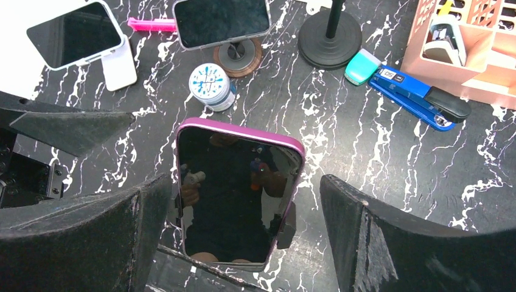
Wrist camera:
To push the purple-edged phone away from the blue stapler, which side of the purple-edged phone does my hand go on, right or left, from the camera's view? Right
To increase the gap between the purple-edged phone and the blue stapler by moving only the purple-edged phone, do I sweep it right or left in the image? Left
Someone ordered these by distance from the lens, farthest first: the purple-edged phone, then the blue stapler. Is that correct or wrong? Wrong
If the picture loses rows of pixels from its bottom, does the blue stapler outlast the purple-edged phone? Yes
